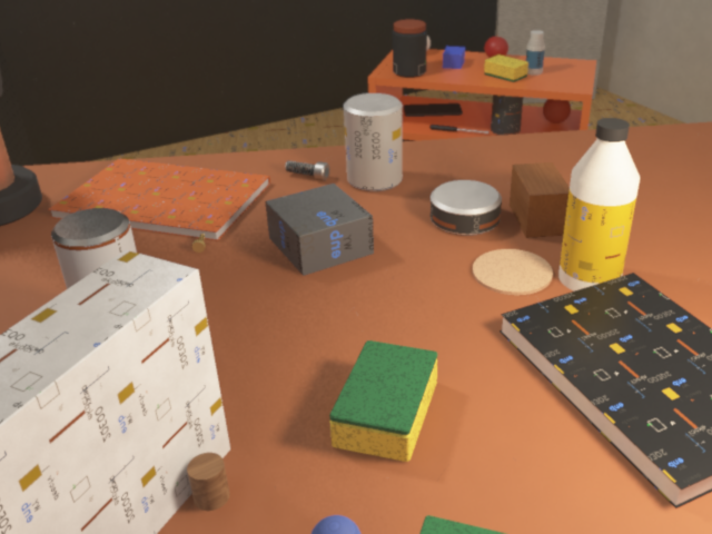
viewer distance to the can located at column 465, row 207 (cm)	86.8
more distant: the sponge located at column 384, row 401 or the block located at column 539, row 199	block
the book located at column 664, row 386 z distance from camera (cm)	61.9
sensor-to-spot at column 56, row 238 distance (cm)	66.9
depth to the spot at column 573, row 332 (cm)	68.6
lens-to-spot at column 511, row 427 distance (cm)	61.7
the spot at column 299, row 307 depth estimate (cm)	77.3
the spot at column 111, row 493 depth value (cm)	49.1
